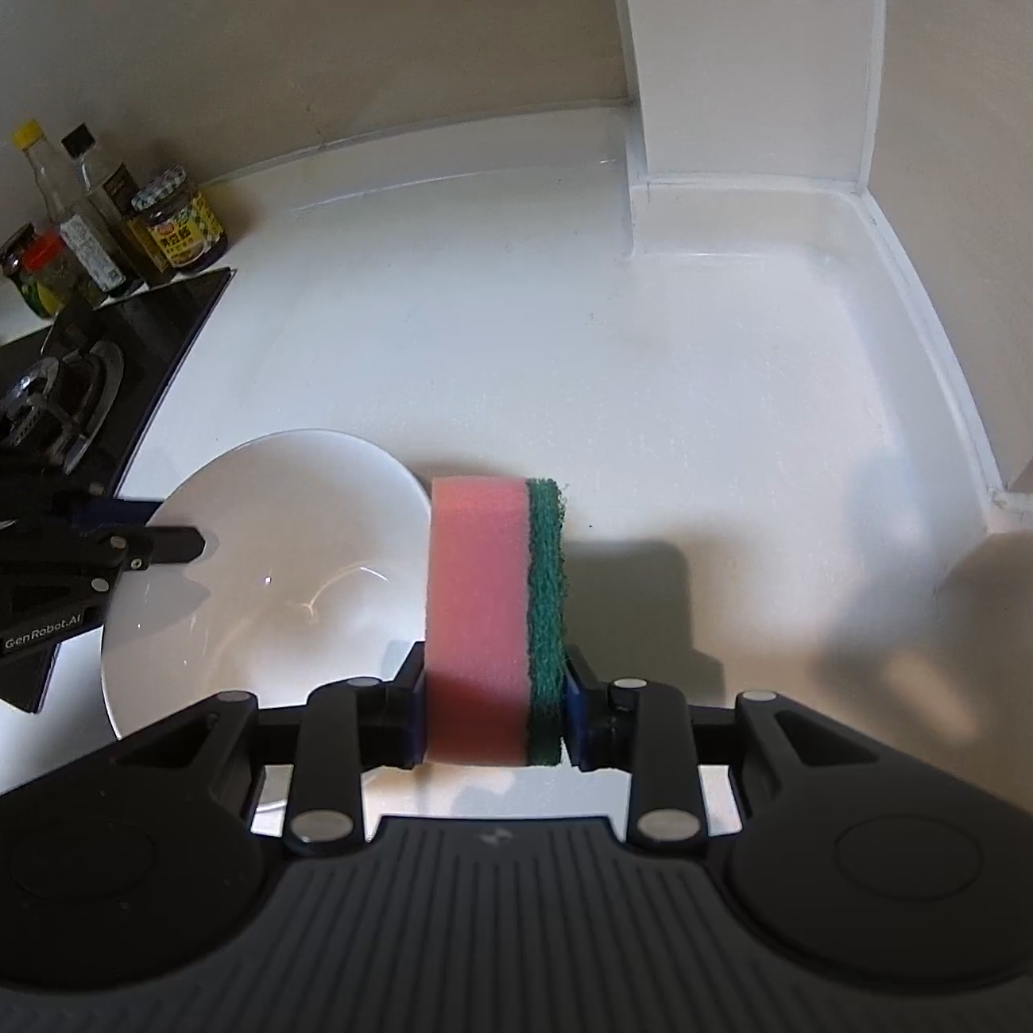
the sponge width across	30 mm
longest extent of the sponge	66 mm
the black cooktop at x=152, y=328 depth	469 mm
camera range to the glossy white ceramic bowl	273 mm
